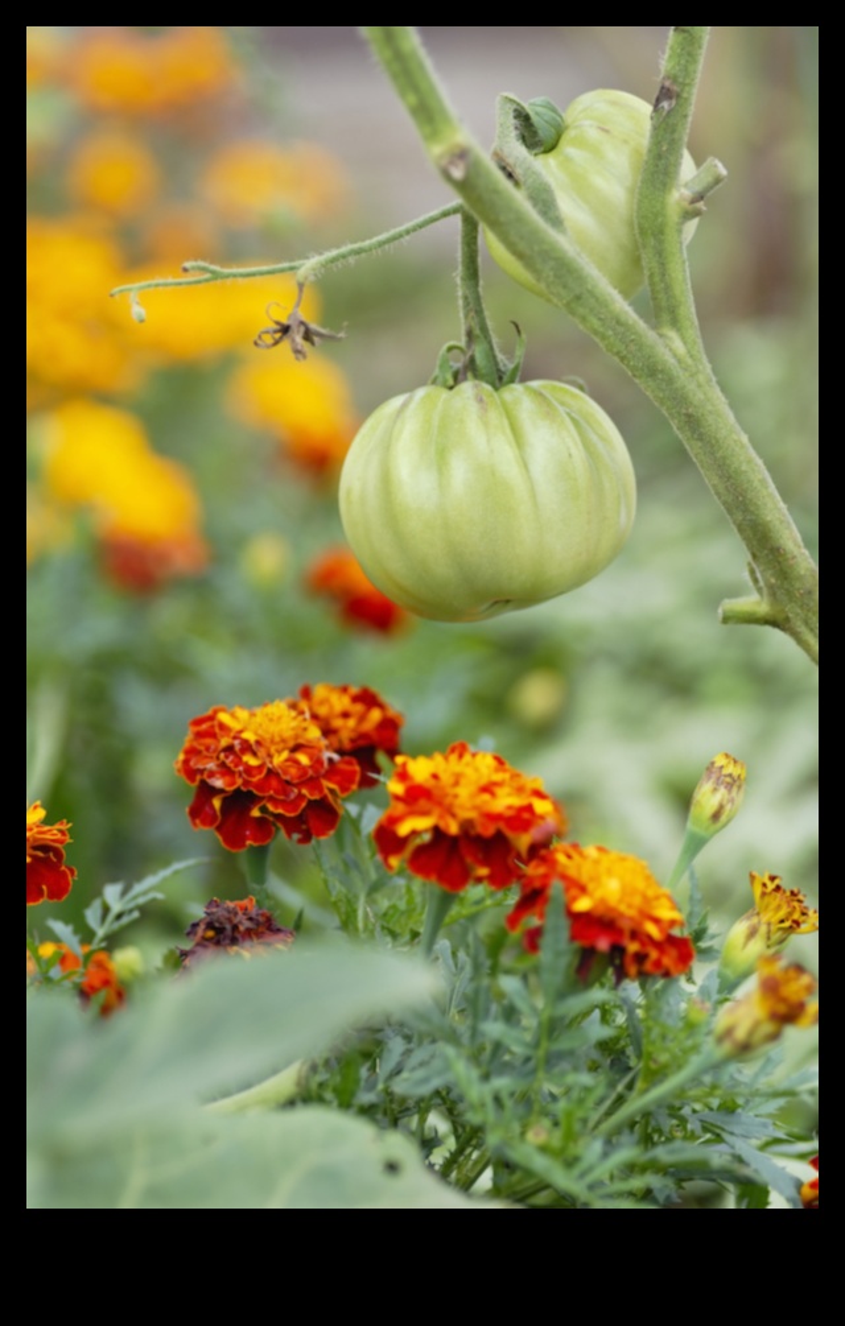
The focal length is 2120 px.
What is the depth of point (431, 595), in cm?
60.6
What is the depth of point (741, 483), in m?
0.589
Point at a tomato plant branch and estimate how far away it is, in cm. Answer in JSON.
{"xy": [622, 345], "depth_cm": 57.7}
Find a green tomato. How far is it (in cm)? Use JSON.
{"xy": [486, 496], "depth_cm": 58.7}
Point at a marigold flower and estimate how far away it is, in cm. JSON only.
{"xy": [465, 818], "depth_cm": 55.4}
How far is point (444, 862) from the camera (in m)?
0.556
